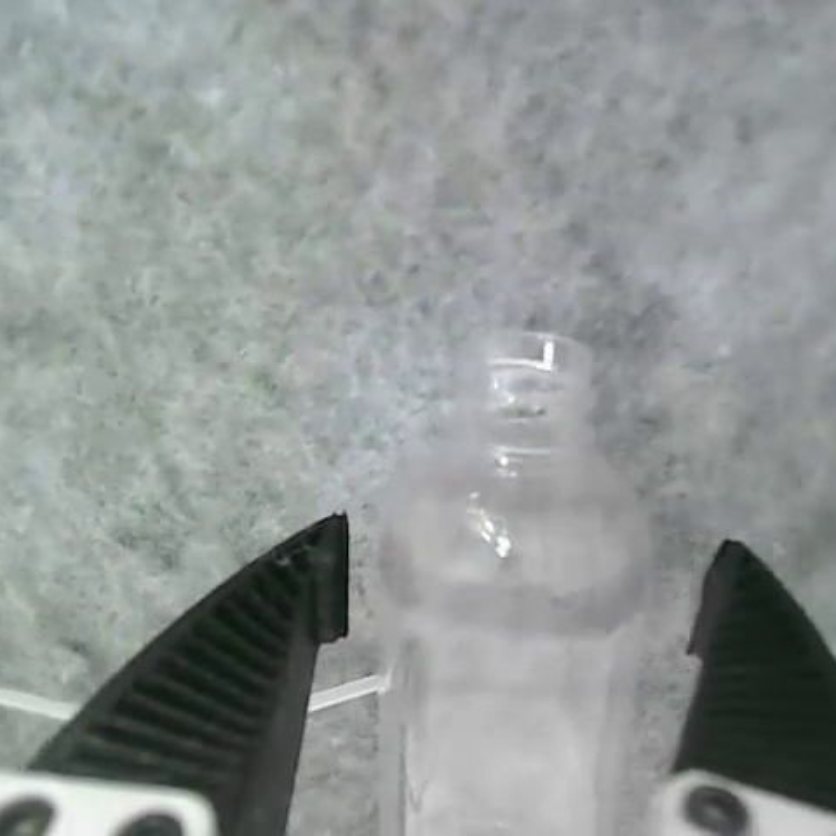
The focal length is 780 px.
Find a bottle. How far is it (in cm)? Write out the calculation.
Pixel: (512, 674)
Edges: (380, 584), (647, 584)
Size in pixels = 647 − 380 = 267 px
True size ≈ 5.3 cm
Distance from the camera = focal length × true size ÷ size in pixels = 780 × 5.3 ÷ 267 = 15.5 cm
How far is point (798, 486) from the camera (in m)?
0.14
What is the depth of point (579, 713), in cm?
16.9
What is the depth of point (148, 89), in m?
0.12
